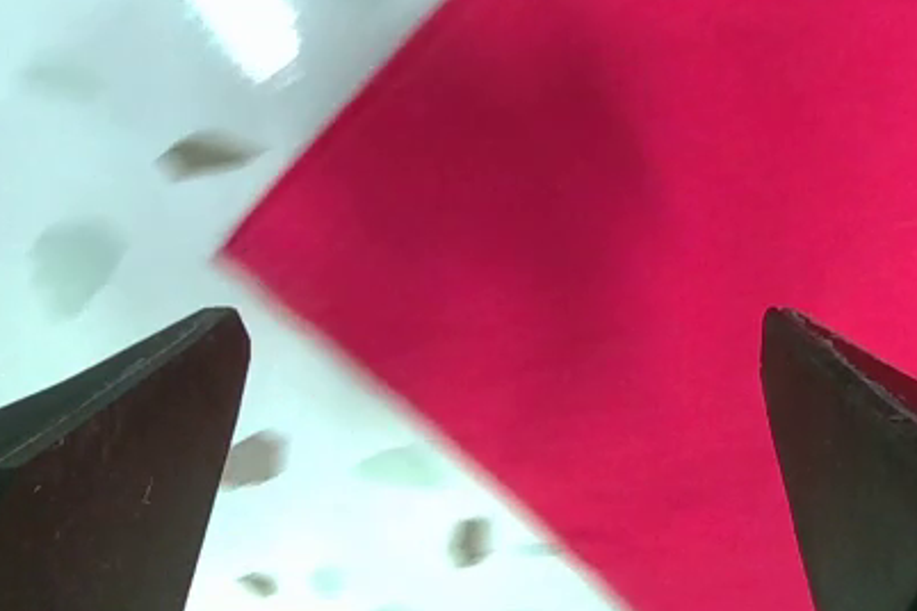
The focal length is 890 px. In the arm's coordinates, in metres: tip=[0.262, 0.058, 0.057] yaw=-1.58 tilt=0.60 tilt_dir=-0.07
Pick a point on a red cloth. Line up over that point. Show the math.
Red cloth: at (886, 51)
Where the gripper would land: (498, 245)
Offset right in the image ≈ 0.082 m
Offset up in the image ≈ 0.043 m
Image right, in the arm's axes = (cos(yaw), sin(yaw)) = (cos(-1.58), sin(-1.58)) = (-0.009, -1.000)
Image up, in the arm's axes = (-sin(yaw), cos(yaw)) = (1.000, -0.009)
Move = offset right × image right + offset up × image up = 0.082 × (-0.009, -1.000) + 0.043 × (1.000, -0.009) = (0.042, -0.082) m
Goal = tip + move = (0.262, 0.058) + (0.042, -0.082) = (0.304, -0.024) m
Distance to move = √(0.042² + (-0.082)²) = 0.092 m
Already lined up (within 0.02 m)? 0.092 ≥ 0.02, so no
